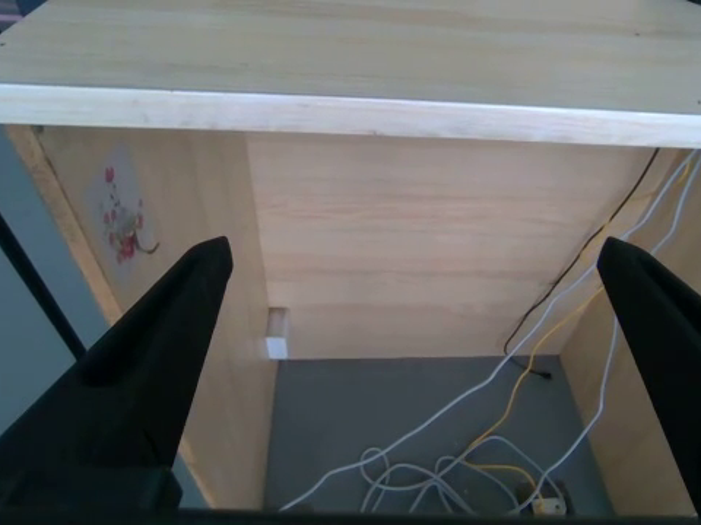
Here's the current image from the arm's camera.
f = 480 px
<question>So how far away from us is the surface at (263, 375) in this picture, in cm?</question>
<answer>96.4 cm</answer>
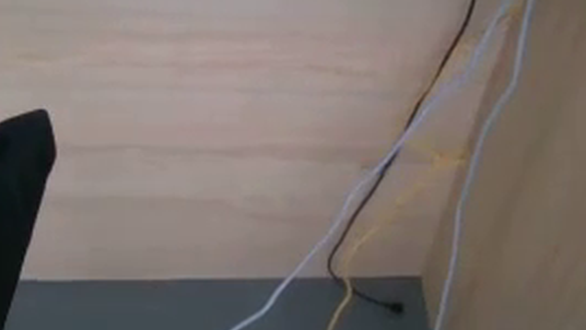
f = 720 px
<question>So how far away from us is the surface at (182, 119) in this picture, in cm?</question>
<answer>97.8 cm</answer>
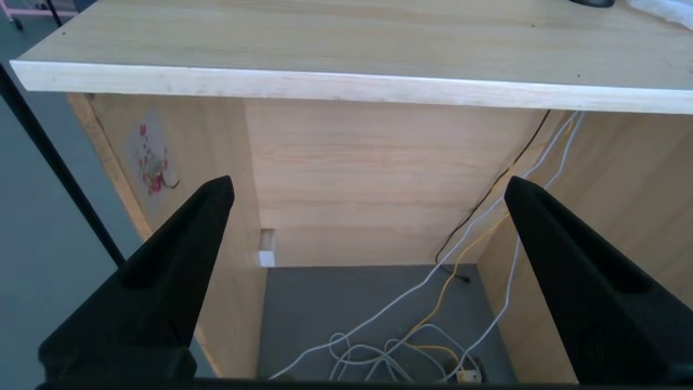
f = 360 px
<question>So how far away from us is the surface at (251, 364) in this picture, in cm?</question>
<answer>90.3 cm</answer>
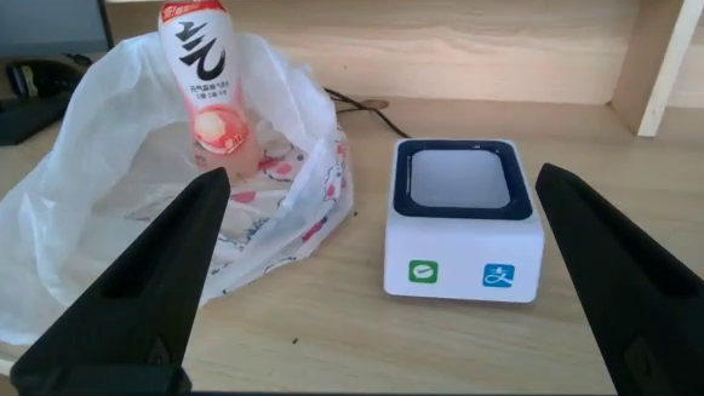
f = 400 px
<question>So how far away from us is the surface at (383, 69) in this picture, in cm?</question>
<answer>60.1 cm</answer>
